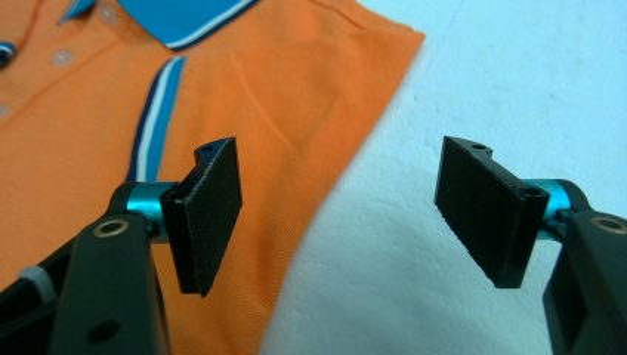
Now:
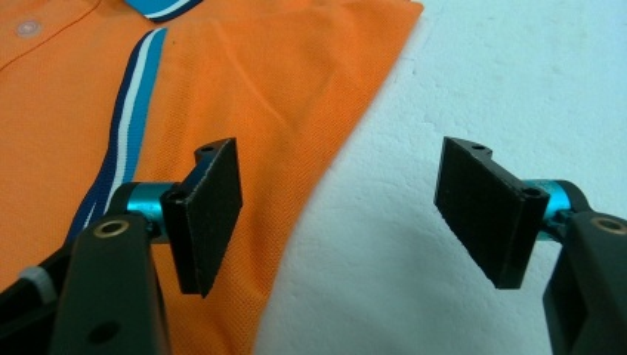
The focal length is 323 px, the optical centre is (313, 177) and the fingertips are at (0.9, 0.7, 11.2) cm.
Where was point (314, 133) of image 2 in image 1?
[318, 157]
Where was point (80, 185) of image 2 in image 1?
[102, 203]
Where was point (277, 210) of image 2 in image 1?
[282, 229]
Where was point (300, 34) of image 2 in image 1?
[308, 63]
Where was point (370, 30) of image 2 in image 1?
[374, 58]
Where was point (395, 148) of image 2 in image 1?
[396, 171]
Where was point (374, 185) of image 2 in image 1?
[375, 206]
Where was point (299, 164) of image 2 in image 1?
[304, 186]
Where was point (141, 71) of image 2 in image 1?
[161, 97]
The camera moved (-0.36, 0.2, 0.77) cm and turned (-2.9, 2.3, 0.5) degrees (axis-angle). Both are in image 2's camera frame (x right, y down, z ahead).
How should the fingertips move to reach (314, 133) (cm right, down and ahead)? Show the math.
Match in image 1: (318, 157)
Lens distortion: small
Corrected for the turn = (318, 157) rotated by (2.9, -2.3, -0.5) degrees = (305, 141)
Shift in x = 305 − 314 = -9 px, too small to triangulate
Depth ≈ 13.5 cm
Right of the camera = (x − centre x) × depth ÷ focal length = (314 − 313) × 13.5 ÷ 323 = 0.0 cm
Down from the camera = (y − centre y) × depth ÷ focal length = (133 − 177) × 13.5 ÷ 323 = -1.8 cm
Offset = (right, down, depth) − fingertips = (0.0, -1.8, 13.5) − (0.9, 0.7, 11.2) = (-0.9, -2.5, 2.3) cm
Between the fingers? no
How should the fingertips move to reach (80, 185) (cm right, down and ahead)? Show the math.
Match in image 1: (102, 203)
Lens distortion: small
Corrected for the turn = (102, 203) rotated by (2.9, -2.3, -0.5) degrees = (84, 189)
Shift in x = 84 − 80 = 4 px, too small to triangulate
Depth ≈ 13.5 cm
Right of the camera = (x − centre x) × depth ÷ focal length = (80 − 313) × 13.5 ÷ 323 = -9.7 cm
Down from the camera = (y − centre y) × depth ÷ focal length = (185 − 177) × 13.5 ÷ 323 = 0.3 cm
Offset = (right, down, depth) − fingertips = (-9.7, 0.3, 13.5) − (0.9, 0.7, 11.2) = (-10.6, -0.4, 2.3) cm
Between the fingers? no
